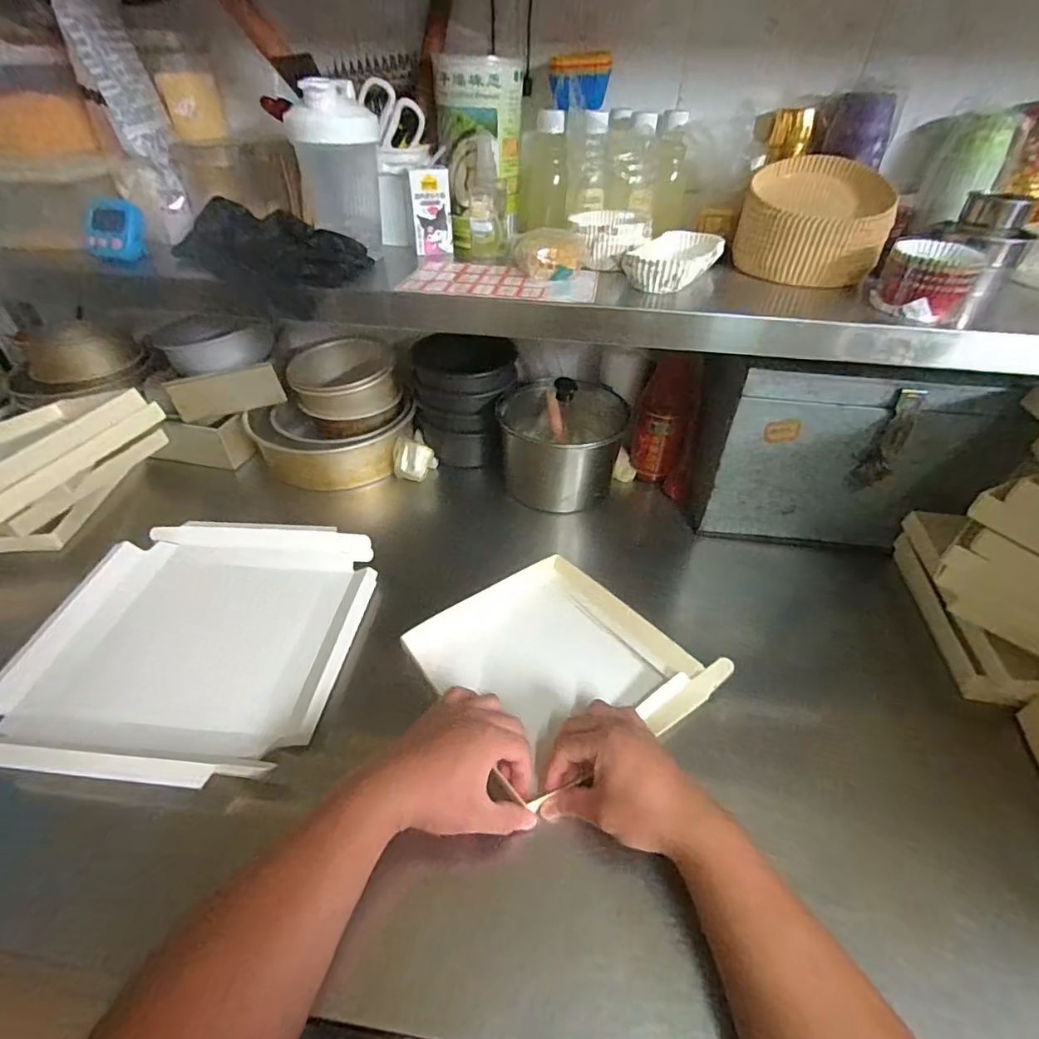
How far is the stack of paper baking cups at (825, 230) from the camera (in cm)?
58.2
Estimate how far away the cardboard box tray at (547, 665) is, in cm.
55.9
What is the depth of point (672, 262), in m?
0.553
